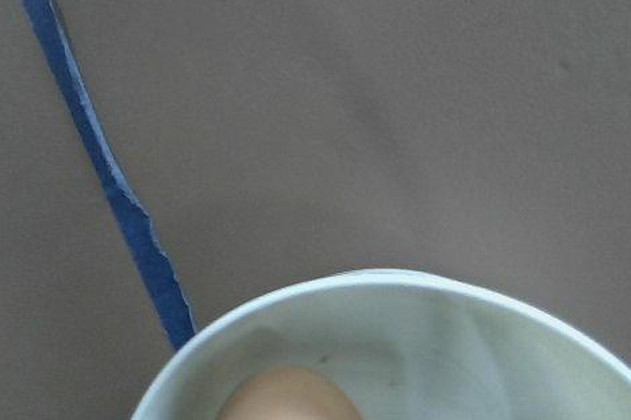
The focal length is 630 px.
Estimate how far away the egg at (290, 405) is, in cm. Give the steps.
Real span: about 3.4 cm
Edges: (223, 405), (354, 405)
Span in the image = 354 - 223 = 131 px
Depth = focal length * real span / span in the image = 630 * 3.4 / 131 = 16.4 cm
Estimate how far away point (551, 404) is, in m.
0.156
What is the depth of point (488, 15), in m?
0.160
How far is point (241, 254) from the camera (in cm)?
17.8
